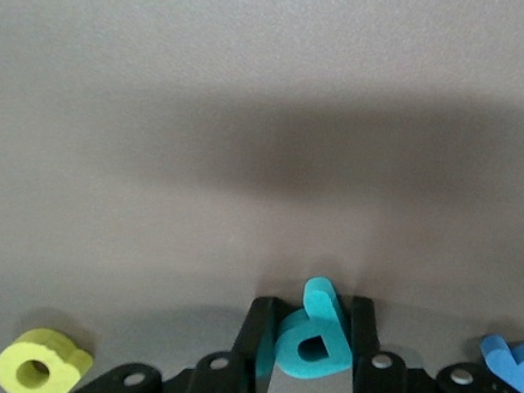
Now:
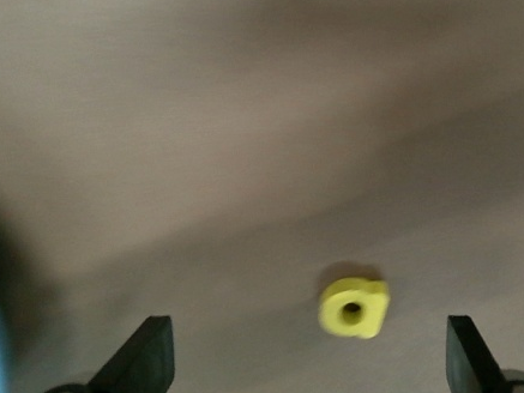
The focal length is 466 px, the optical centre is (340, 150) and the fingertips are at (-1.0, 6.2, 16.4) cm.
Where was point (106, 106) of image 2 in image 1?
out of view
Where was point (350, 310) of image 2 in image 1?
[37, 368]
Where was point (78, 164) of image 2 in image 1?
out of view
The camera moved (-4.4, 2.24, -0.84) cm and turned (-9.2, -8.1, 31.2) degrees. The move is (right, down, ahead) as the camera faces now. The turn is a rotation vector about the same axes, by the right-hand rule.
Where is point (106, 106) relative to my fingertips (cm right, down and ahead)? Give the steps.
In image 1: out of view, so can't triangulate
Estimated depth ≈ 15.3 cm
Right of the camera = (x - centre x) × depth / focal length = (106 - 340) × 15.3 / 466 = -7.7 cm
Down from the camera = (y - centre y) × depth / focal length = (106 - 150) × 15.3 / 466 = -1.4 cm
From the fingertips = (right, down, depth) - fingertips = (-7.7, -1.4, 15.3) - (-1.0, 6.2, 16.4) = (-6.7, -7.6, -1.1) cm
Would the fingertips close on that exact spot? no
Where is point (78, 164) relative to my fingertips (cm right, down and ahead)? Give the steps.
In image 1: out of view, so can't triangulate
Estimated depth ≈ 16.0 cm
Right of the camera = (x - centre x) × depth / focal length = (78 - 340) × 16.0 / 466 = -9.0 cm
Down from the camera = (y - centre y) × depth / focal length = (164 - 150) × 16.0 / 466 = 0.5 cm
From the fingertips = (right, down, depth) - fingertips = (-9.0, 0.5, 16.0) - (-1.0, 6.2, 16.4) = (-8.0, -5.7, -0.4) cm
Would the fingertips close on that exact spot? no
